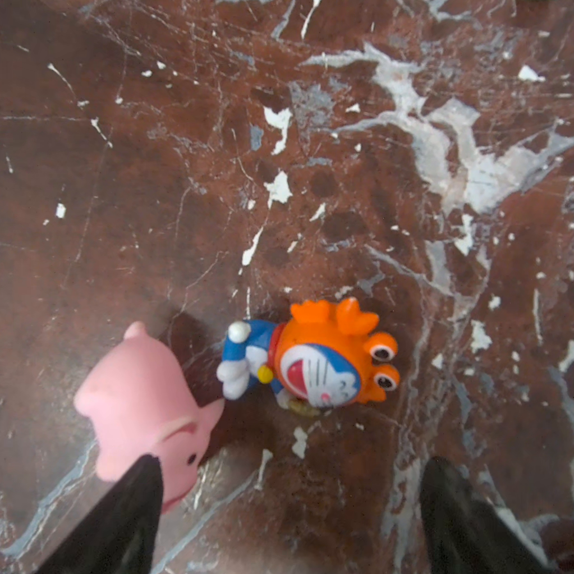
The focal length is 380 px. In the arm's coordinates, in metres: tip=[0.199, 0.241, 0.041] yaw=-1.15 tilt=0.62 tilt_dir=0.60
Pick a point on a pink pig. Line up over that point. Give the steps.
Pink pig: pixel (137, 402)
Spot straight below the gripper: (294, 433)
Offset right in the picture ~ -0.042 m
Offset up in the picture ~ 0.014 m
Picture right, in the arm's axes = (cos(yaw), sin(yaw)) = (cos(-1.15), sin(-1.15)) = (0.408, -0.913)
Picture up, in the arm's axes = (-sin(yaw), cos(yaw)) = (0.913, 0.408)
Move = offset right * picture right + offset up * picture up = -0.042 * (0.408, -0.913) + 0.014 * (0.913, 0.408) = (-0.004, 0.044) m
New position = tip + move = (0.199, 0.241) + (-0.004, 0.044) = (0.195, 0.285) m
Distance to move = sqrt((-0.004)**2 + 0.044**2) = 0.044 m
Lined up to begin with (within 0.02 m)? 0.044 >= 0.02, so no
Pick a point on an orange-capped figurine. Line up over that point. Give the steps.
Orange-capped figurine: pixel (317, 356)
Spot straight below the gripper: (294, 433)
Offset right in the picture ~ 0.009 m
Offset up in the picture ~ 0.027 m
Picture right, in the arm's axes = (cos(yaw), sin(yaw)) = (cos(-1.15), sin(-1.15)) = (0.408, -0.913)
Picture up, in the arm's axes = (-sin(yaw), cos(yaw)) = (0.913, 0.408)
Move = offset right * picture right + offset up * picture up = 0.009 * (0.408, -0.913) + 0.027 * (0.913, 0.408) = (0.028, 0.003) m
New position = tip + move = (0.199, 0.241) + (0.028, 0.003) = (0.227, 0.244) m
Distance to move = sqrt(0.028**2 + 0.003**2) = 0.028 m
Lined up to begin with (within 0.02 m)? 0.028 >= 0.02, so no
